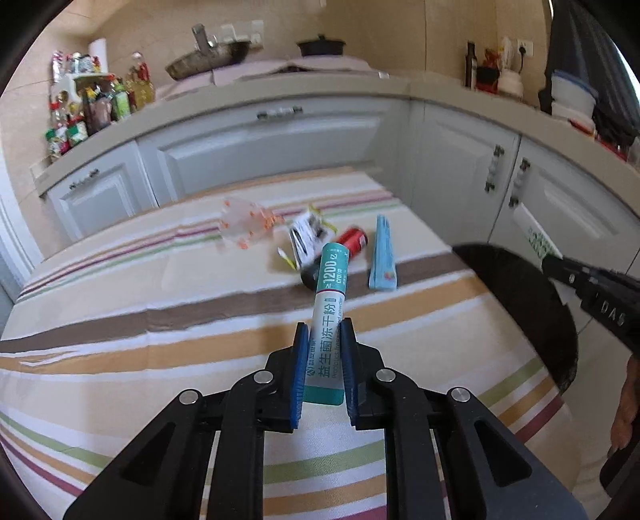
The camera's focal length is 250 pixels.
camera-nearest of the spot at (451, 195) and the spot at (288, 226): spot at (288, 226)
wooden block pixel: not found
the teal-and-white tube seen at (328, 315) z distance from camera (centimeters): 12
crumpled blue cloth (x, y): no crumpled blue cloth in this image
